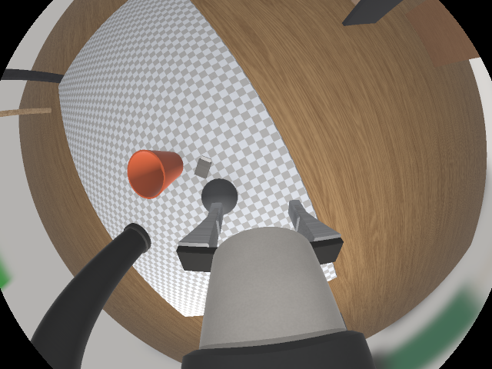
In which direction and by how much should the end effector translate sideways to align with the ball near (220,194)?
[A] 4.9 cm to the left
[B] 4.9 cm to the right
[A] 4.9 cm to the left
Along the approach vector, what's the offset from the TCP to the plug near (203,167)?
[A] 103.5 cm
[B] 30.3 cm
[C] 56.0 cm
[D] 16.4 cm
[D] 16.4 cm
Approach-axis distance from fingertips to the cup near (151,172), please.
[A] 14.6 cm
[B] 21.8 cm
[A] 14.6 cm
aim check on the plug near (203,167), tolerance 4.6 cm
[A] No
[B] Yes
[A] No
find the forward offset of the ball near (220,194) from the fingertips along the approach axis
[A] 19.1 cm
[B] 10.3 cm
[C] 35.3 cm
[B] 10.3 cm
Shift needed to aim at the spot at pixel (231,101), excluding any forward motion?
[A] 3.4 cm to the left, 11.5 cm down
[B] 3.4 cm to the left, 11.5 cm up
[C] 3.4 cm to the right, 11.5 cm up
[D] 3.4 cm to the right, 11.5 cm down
[B] 3.4 cm to the left, 11.5 cm up
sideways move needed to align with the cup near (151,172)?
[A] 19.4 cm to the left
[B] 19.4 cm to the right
[A] 19.4 cm to the left
